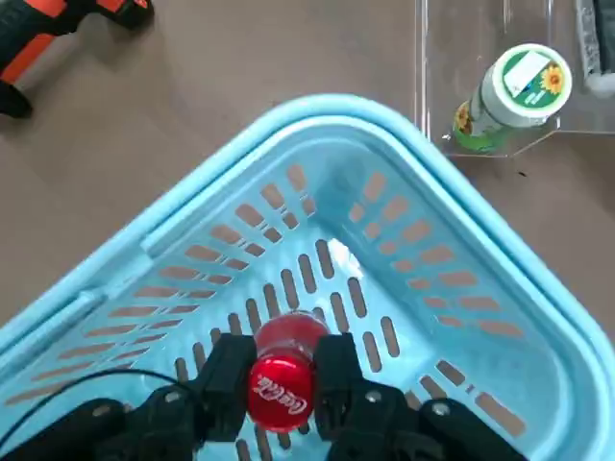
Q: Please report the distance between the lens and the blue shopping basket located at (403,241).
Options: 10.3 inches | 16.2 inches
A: 10.3 inches
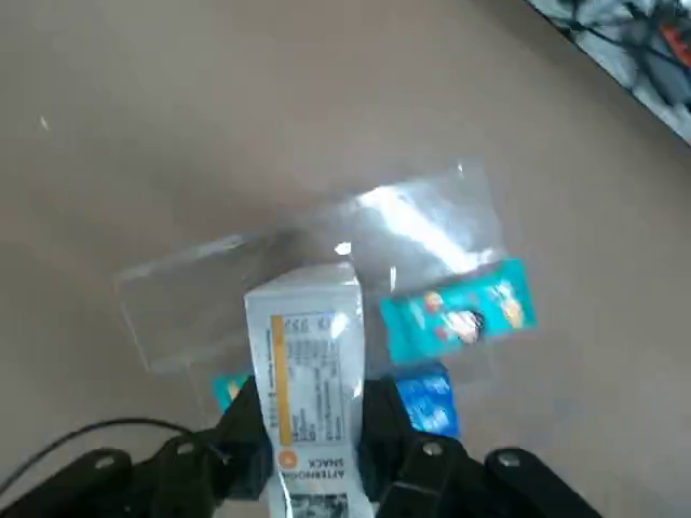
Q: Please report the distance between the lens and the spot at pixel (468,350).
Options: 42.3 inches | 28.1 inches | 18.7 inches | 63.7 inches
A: 18.7 inches
